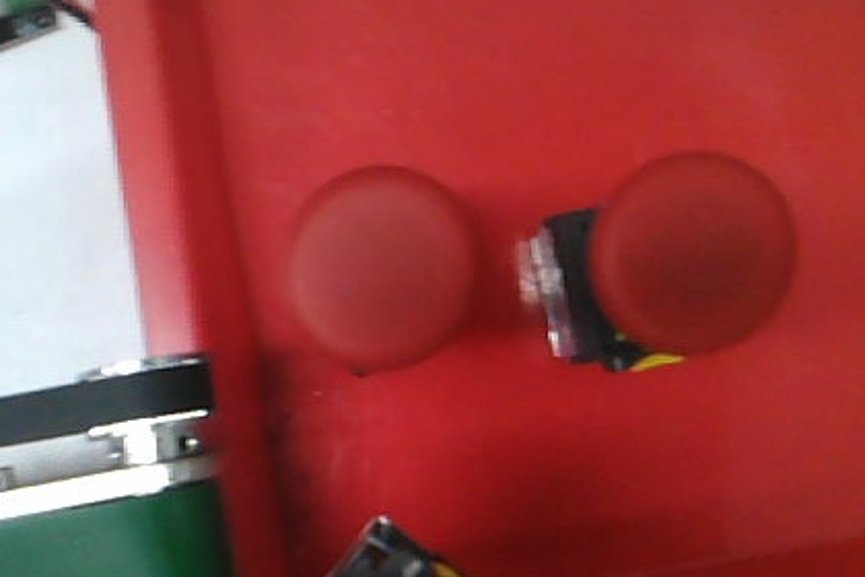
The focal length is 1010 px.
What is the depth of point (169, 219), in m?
0.232
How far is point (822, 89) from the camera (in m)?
0.263
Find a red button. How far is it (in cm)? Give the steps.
Location: (693, 252)
Opposite edges: (592, 253), (793, 253)
Size in pixels = 793 − 592 = 201 px
True size ≈ 3.6 cm
Distance = focal length × true size / size in pixels = 1010 × 3.6 / 201 = 18.1 cm
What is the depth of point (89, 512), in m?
0.195
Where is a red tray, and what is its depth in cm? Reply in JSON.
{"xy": [769, 510], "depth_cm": 26.0}
